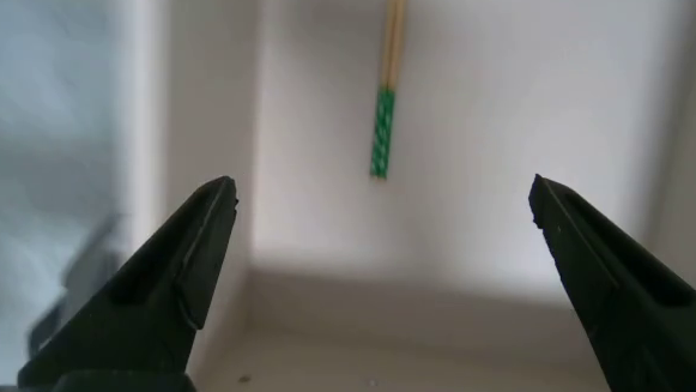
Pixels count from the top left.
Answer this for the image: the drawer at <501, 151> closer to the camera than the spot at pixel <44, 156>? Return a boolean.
True

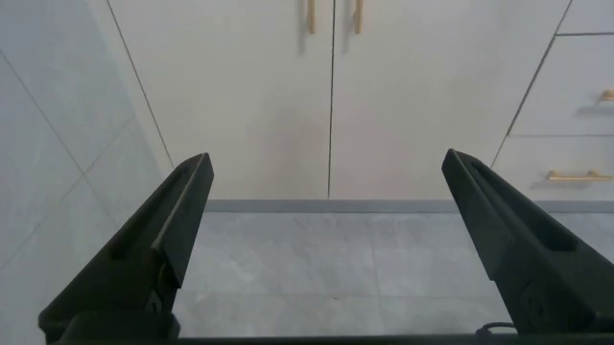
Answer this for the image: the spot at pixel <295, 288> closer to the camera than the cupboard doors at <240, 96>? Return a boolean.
False

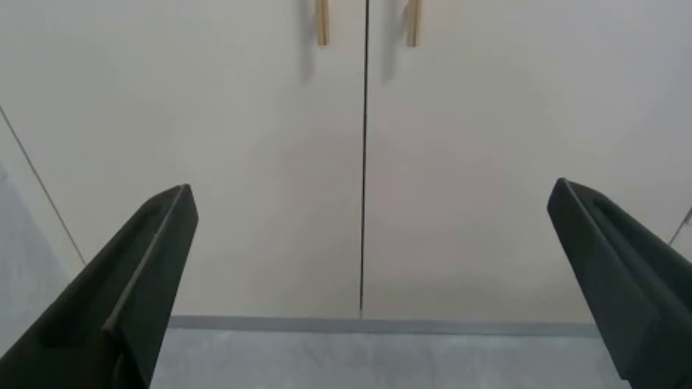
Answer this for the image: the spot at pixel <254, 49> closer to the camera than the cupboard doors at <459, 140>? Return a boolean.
True

